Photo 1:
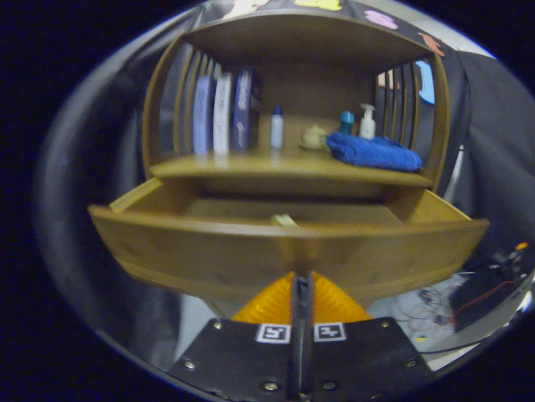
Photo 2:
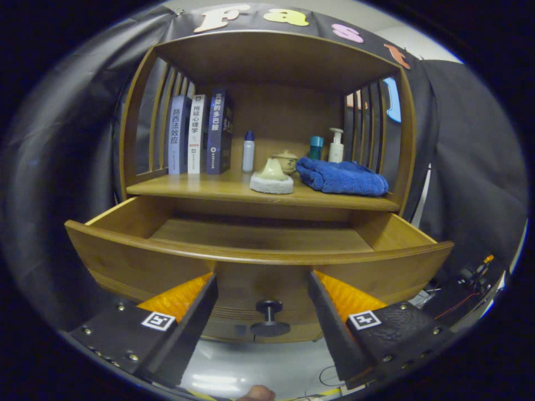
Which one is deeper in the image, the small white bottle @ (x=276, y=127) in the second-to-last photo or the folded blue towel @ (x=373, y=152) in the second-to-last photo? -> small white bottle
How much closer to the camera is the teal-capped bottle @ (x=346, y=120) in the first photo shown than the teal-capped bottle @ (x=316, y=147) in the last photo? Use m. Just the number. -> 0.07
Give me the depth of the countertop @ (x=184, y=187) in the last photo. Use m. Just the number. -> 0.30
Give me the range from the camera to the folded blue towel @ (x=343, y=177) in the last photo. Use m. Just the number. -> 0.32
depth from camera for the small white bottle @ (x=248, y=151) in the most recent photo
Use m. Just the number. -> 0.50
